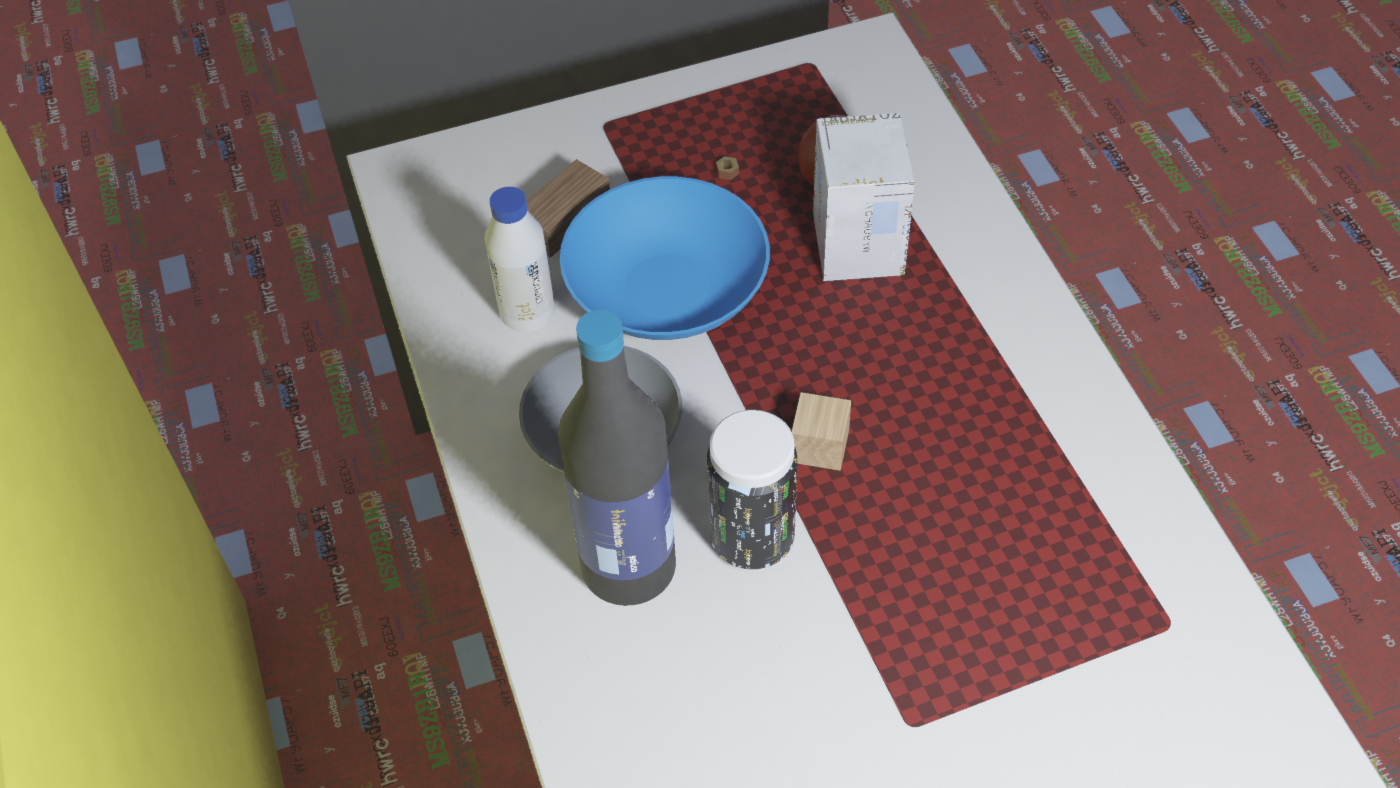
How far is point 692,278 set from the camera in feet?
4.847

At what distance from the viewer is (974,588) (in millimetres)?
1286

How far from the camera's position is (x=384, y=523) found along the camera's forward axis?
2.192m

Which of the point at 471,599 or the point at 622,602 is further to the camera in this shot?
the point at 471,599

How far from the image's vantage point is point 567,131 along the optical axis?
63.04 inches

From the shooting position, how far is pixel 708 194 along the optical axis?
1.487 m

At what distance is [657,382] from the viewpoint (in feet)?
4.530

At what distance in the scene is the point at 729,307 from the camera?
1439 mm

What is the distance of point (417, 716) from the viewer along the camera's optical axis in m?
2.024

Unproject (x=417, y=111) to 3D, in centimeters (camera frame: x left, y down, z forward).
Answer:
(31.4, -31.4, 182.9)

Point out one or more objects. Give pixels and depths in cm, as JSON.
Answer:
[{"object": "block", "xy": [565, 201], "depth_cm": 149.7}, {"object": "cube", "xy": [821, 430], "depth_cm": 132.9}]

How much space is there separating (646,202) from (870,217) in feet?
0.702

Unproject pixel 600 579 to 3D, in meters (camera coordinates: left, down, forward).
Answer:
(0.076, 0.143, 1.265)

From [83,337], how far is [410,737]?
706 millimetres

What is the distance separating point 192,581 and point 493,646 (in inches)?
17.76

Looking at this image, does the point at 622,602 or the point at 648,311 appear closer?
the point at 622,602

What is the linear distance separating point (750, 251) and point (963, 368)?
21.5cm

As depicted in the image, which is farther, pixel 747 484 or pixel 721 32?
pixel 721 32
